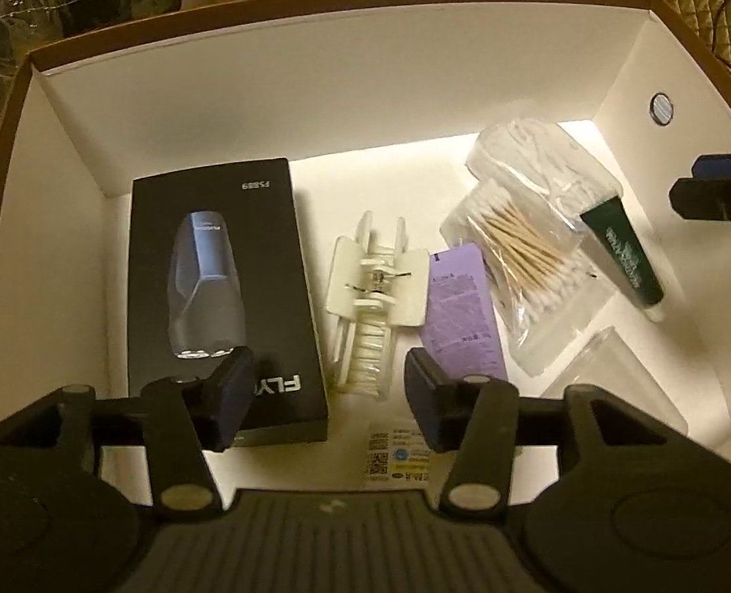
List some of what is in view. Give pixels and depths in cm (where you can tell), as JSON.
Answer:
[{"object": "purple sachet", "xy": [462, 307], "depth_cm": 23.5}, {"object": "clear plastic cup", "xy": [617, 379]}, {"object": "small labelled packet", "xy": [394, 450], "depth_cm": 20.4}, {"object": "black shaver box", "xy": [221, 293], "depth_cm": 19.8}, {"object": "green tube", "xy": [621, 251], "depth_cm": 24.4}, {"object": "white hair clip", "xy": [367, 293], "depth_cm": 20.8}]

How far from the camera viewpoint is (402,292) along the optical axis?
210 millimetres

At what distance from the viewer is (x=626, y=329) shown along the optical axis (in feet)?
0.844

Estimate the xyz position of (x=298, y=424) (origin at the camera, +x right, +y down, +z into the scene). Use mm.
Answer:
(-25, 50, 185)

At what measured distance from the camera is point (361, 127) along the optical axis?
0.266 meters

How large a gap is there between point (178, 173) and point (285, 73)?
0.233ft

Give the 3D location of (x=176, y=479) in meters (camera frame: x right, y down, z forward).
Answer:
(-0.028, 0.028, 0.067)

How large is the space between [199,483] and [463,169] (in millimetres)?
258

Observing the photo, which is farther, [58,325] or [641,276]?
[641,276]

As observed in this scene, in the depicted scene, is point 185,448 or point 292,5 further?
point 292,5

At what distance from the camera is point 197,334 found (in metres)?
0.190

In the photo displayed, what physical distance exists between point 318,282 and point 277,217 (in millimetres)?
48

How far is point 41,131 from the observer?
17.2 cm

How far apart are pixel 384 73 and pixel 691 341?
0.242 m

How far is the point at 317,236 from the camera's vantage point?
10.34 inches

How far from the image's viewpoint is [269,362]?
0.189m

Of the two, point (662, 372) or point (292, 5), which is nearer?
point (292, 5)

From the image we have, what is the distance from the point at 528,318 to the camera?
9.49 inches
